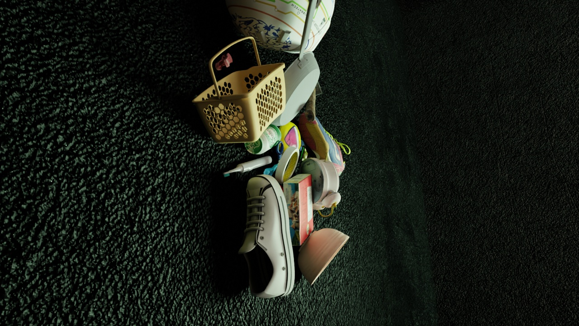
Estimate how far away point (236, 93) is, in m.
0.731
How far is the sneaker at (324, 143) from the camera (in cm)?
120.1
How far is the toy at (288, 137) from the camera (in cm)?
104.8
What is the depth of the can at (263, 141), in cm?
92.1
